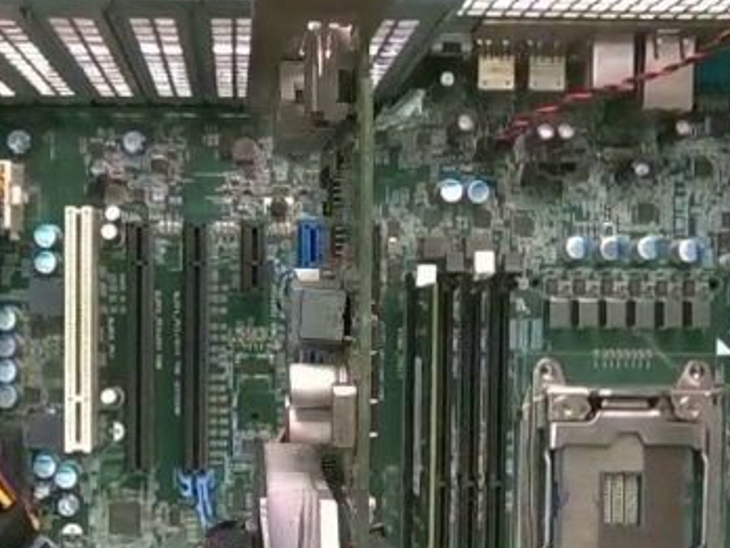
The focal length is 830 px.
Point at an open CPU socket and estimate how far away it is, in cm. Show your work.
Pixel: (624, 496)
Edges: (519, 496), (722, 499)
Apparent size = √((722 − 519)² + (499 − 496)²) = 203 px
Physical size ≈ 7.6 cm
Depth = focal length × physical size / apparent size = 830 × 7.6 / 203 = 31.1 cm
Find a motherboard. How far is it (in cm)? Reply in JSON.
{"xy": [210, 347], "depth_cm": 30.1}
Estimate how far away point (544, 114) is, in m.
0.29
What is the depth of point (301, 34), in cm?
13.3
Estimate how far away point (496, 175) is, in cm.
30.1
